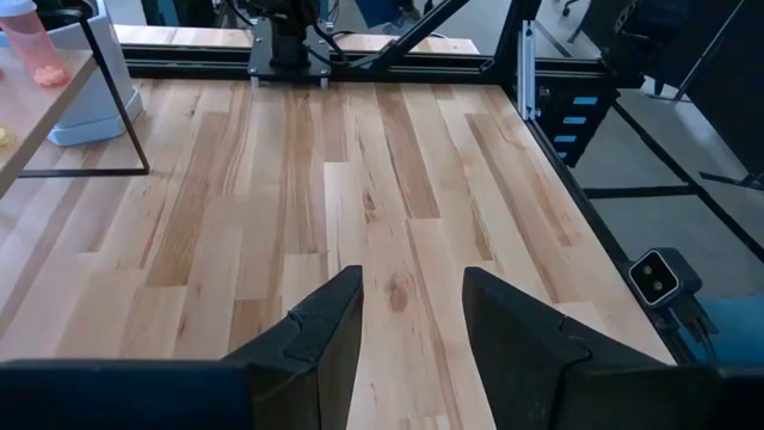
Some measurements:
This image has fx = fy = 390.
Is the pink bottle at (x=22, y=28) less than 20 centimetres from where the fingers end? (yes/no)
No.
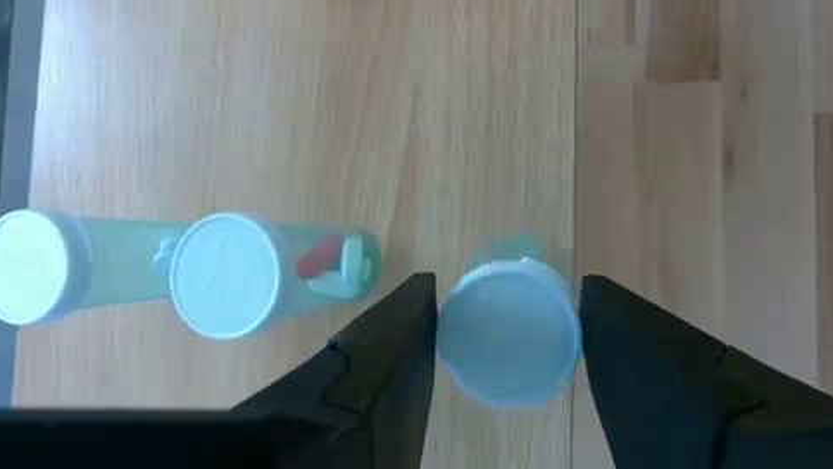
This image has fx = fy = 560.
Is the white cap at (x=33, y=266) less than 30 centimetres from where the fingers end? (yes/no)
Yes.
